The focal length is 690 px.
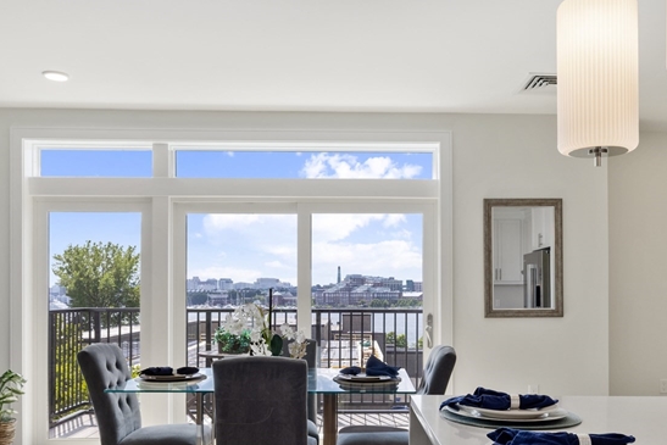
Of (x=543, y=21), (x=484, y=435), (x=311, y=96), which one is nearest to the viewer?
(x=484, y=435)

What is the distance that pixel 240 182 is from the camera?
5.11 metres

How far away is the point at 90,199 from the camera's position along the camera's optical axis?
5.20 metres

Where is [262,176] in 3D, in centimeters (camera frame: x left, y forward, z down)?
(51, 516, -33)

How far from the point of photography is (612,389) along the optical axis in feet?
17.4

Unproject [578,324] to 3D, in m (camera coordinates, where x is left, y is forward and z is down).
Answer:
(-1.79, 4.90, 0.75)

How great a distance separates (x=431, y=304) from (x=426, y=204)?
74 cm

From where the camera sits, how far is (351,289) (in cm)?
507

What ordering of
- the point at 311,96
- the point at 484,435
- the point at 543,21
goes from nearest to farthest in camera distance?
1. the point at 484,435
2. the point at 543,21
3. the point at 311,96

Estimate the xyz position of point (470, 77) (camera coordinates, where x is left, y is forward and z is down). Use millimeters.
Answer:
(-835, 4256, -873)

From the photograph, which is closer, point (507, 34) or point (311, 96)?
point (507, 34)

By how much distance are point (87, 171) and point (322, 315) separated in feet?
6.60

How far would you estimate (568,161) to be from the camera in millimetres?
5055

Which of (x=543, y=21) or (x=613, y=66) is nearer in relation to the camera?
(x=613, y=66)

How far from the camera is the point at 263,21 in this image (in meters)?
3.49

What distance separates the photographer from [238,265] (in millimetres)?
5135

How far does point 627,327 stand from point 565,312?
2.76 feet

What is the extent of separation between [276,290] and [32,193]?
6.15 ft

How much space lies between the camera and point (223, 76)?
4.32 m

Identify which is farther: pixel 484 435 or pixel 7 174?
pixel 7 174

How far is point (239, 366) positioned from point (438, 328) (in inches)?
91.2

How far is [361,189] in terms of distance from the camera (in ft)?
16.6

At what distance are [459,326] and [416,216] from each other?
87 centimetres
